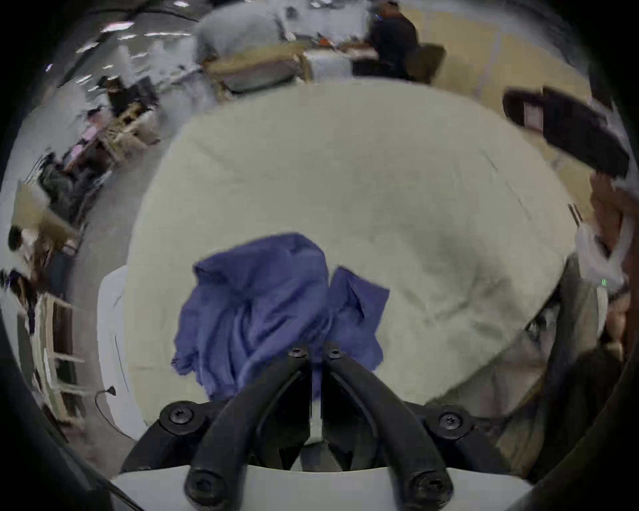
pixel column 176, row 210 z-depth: 324 millimeters
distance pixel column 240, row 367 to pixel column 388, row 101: 836 millimeters
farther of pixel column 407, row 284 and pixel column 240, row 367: Pixel column 407, row 284
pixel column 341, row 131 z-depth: 408 millimeters
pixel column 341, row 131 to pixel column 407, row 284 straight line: 394 millimeters
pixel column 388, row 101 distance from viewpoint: 515 millimeters
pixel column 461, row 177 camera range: 339 millimeters
